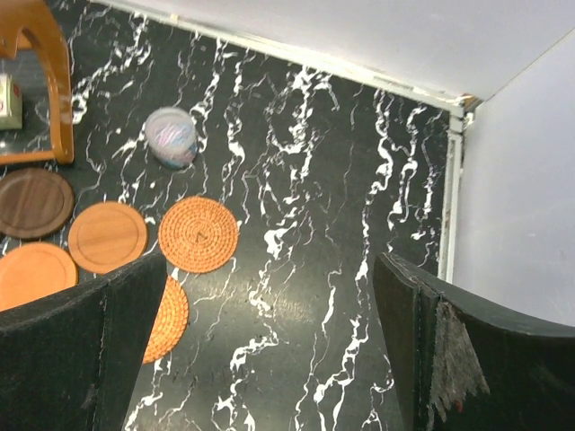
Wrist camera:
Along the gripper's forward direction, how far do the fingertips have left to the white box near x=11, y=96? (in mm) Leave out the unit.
301
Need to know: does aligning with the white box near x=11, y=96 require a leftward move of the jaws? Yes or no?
Yes
